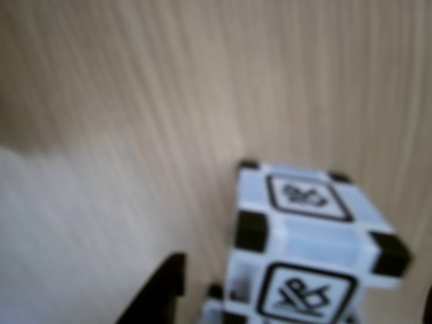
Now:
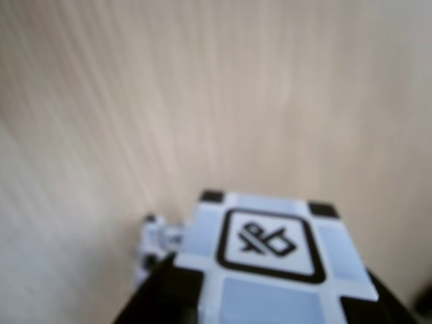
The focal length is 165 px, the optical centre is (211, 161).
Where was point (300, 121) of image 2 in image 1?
[259, 115]
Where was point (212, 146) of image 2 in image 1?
[152, 166]
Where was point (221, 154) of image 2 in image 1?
[167, 174]
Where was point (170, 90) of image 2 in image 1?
[49, 85]
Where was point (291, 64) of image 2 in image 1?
[241, 39]
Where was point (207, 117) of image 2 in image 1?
[133, 124]
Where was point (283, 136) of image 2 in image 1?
[243, 135]
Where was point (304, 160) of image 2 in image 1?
[268, 159]
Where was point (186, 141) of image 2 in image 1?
[106, 166]
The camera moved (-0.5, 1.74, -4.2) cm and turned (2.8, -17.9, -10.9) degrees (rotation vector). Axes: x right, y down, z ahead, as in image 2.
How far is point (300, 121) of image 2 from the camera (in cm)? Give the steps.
Same point in image 1: (259, 115)
Lens distortion: small
Without the rotation = (259, 115) rotated by (-2.8, 17.9, 10.9) degrees = (330, 133)
Shift in x = 330 - 300 = 30 px
Pixels from centre = 330 - 211 = 119 px
Depth = (focal length * move right - pixels from centre * move ahead) / shift = (165 * (-0.5) - 119 * (-4.2)) / 30 = (-82.5 - (-499.8)) / 30 = 417.3 / 30 = 13.9 cm
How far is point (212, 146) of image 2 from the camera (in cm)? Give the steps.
Same point in image 1: (152, 166)
Lens distortion: small
Without the rotation = (152, 166) rotated by (-2.8, 17.9, 10.9) degrees = (205, 168)
Shift in y = 168 - 146 = 22 px
Pixels from centre = 168 - 161 = 7 px
Depth = (focal length * move down - pixels from centre * move ahead) / shift = (165 * 1.74 - 7 * (-4.2)) / 22 = (287.1 - (-29.4)) / 22 = 316.5 / 22 = 14.4 cm
